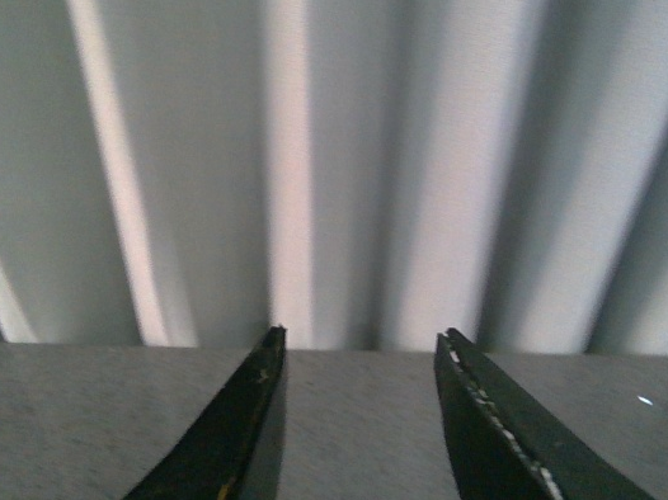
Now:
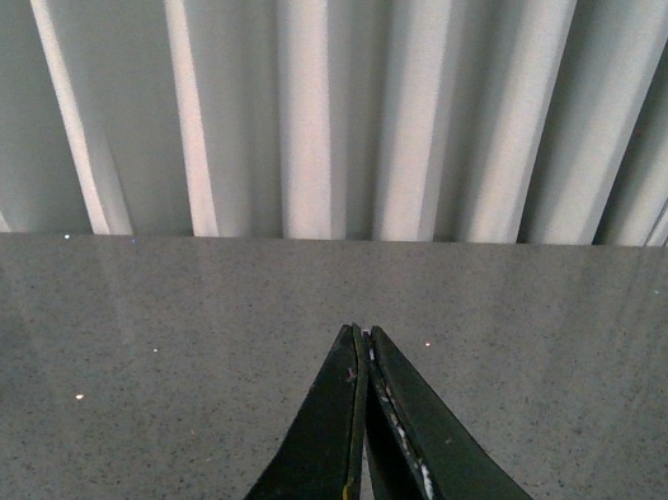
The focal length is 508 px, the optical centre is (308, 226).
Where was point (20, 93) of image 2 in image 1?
[59, 174]
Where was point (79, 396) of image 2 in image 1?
out of view
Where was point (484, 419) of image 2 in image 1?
out of view
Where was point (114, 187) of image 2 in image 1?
[179, 291]
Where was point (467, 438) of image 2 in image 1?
on the gripper
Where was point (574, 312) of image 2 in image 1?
out of view
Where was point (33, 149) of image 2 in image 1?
[72, 241]
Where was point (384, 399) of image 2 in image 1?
on the gripper
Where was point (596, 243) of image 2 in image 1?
out of view
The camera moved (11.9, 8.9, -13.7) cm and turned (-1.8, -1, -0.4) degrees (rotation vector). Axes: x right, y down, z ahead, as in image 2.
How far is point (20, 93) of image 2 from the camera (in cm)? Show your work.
Same point in image 1: (59, 174)
Lens distortion: small
Corrected for the turn = (59, 174) rotated by (1.8, 1, 0.4) degrees = (69, 157)
Parallax in y = 157 - 93 = 64 px
Pixels from centre = 157 - 226 = -69 px
Depth = (focal length · move down - pixels from centre · move ahead) / parallax = (508 · 8.9 - (-69) · (-13.7)) / 64 = (4521.2 - 945.3) / 64 = 3575.9 / 64 = 55.9 cm
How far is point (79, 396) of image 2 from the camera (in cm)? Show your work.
Same point in image 1: out of view, so can't triangulate
Depth ≈ 40.6 cm
